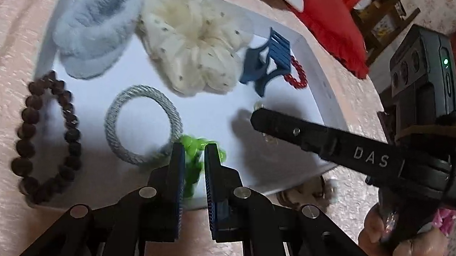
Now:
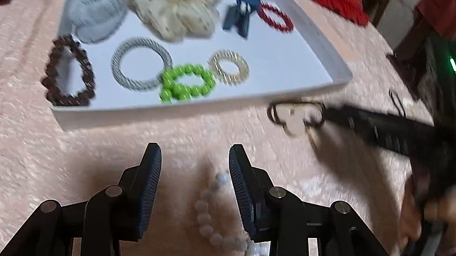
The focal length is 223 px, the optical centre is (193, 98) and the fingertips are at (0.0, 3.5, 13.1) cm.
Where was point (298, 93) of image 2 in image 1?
[309, 177]
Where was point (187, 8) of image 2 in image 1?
[211, 56]
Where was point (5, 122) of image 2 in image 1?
out of view
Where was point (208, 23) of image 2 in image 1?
[230, 78]
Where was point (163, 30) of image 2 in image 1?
[175, 79]
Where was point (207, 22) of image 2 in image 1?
[229, 77]
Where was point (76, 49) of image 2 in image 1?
[60, 92]
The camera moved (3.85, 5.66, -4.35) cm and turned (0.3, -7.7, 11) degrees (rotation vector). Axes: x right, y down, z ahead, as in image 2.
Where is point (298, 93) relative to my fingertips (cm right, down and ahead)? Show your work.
In image 1: (309, 177)
Lens distortion: too large to triangulate
Estimated depth ~ 20.6 cm
Right of the camera ~ 10.4 cm
Down from the camera ~ -0.5 cm
From the fingertips = (right, down, depth) - fingertips = (10.4, -0.5, 20.6) - (0.0, 3.5, 13.1) = (10.4, -4.0, 7.5) cm
Between the fingers? no
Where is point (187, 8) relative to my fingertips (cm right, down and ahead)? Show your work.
In image 1: (211, 56)
Lens distortion: small
With the camera's turn undone = (211, 56) rotated by (-0.3, 7.7, -11) degrees = (233, 51)
Disparity in x = 233 - 187 = 46 px
Pixels from centre = 233 - 193 = 40 px
Depth = (focal length * move right - pixels from centre * move ahead) / disparity = (223 * 3.85 - 40 * (-4.35)) / 46 = (858.55 - (-174)) / 46 = 1032.55 / 46 = 22.4 cm
Right of the camera ~ -0.6 cm
Down from the camera ~ -9.5 cm
From the fingertips = (right, down, depth) - fingertips = (-0.6, -9.5, 22.4) - (0.0, 3.5, 13.1) = (-0.6, -13.0, 9.3) cm
Between the fingers? no
